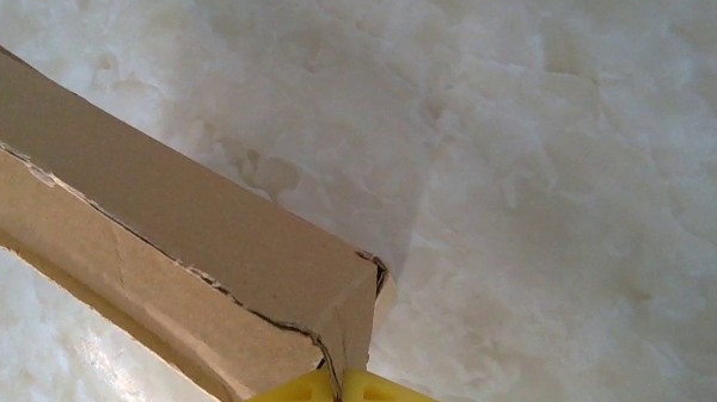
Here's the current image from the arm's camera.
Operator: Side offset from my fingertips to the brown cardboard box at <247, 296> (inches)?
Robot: Probably 0.6 in to the left.
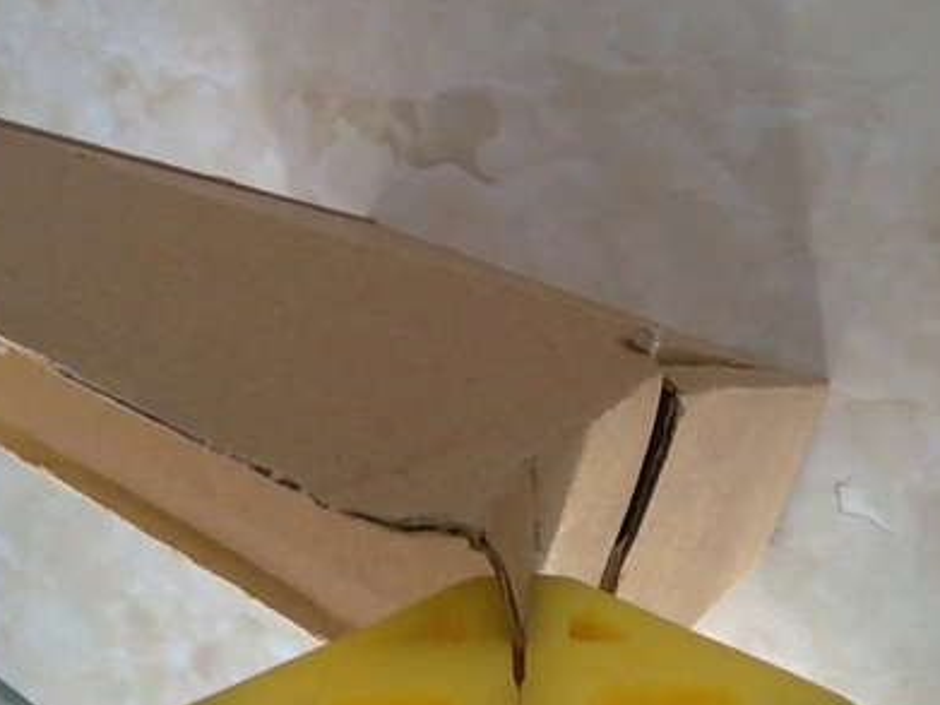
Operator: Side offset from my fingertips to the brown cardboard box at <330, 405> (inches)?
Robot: Probably 0.7 in to the left.
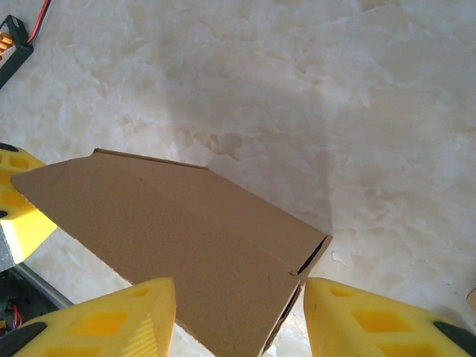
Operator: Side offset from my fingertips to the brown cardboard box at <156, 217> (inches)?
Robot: Probably 1.7 in to the left.
